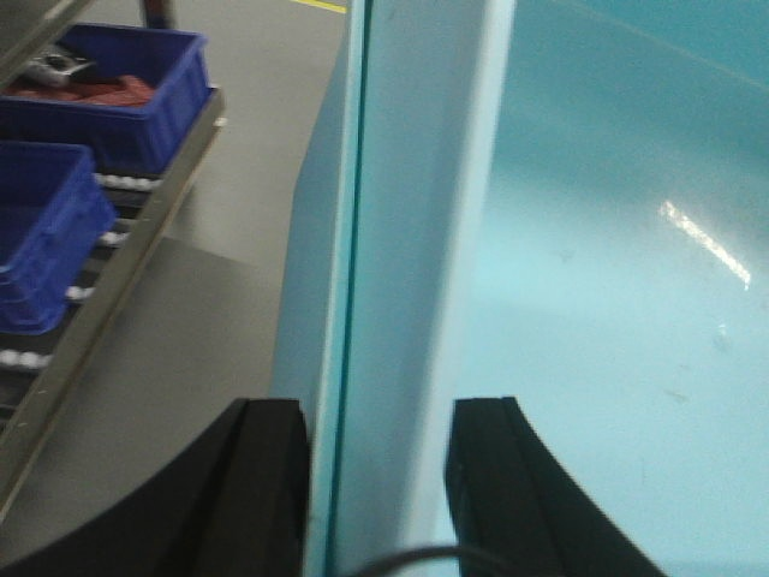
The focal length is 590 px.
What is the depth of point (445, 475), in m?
0.094
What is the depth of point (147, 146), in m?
1.185
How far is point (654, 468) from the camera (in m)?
0.211
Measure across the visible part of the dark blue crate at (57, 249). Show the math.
Real size ≈ 31.8 cm
Edge pixels: (57, 144), (57, 322)
Size in pixels = 322 − 144 = 178 px
